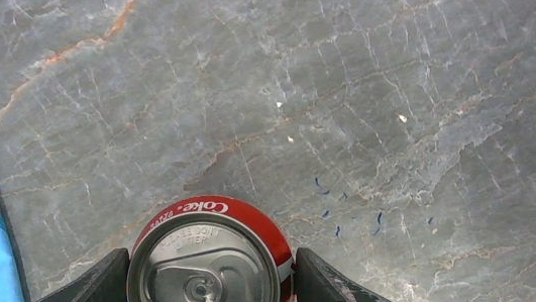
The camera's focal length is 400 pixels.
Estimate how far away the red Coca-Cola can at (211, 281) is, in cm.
13.8
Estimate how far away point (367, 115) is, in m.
0.253
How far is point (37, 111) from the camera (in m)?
0.274
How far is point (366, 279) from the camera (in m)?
0.252
